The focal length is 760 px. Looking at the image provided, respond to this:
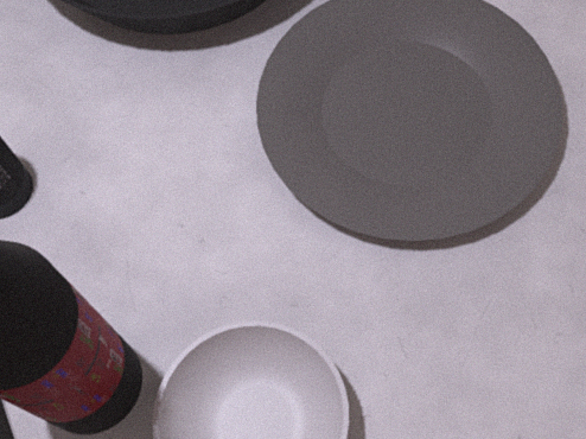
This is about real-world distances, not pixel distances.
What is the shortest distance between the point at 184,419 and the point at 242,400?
3.4cm

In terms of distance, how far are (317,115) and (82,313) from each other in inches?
8.85

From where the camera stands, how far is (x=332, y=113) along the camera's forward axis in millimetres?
509

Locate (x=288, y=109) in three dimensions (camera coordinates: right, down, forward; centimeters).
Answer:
(-0.3, -7.2, 50.3)

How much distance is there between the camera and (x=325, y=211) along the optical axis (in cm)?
46.6

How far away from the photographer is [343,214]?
465mm

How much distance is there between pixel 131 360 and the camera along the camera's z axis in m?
0.424

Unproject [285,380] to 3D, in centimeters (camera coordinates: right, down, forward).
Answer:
(-0.4, 9.2, 43.3)

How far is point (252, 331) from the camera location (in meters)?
0.427

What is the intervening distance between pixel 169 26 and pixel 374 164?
17.0 cm

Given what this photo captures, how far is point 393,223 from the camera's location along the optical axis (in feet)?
1.513

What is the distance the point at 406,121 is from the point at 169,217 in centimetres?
16.7

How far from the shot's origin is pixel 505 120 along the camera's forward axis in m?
0.494

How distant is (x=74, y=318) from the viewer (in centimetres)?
33.5

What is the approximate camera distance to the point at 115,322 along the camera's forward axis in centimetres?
46.0

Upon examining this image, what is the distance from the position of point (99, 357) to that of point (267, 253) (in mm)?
138

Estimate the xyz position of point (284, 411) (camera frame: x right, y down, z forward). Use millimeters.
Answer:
(-5, 108, 427)
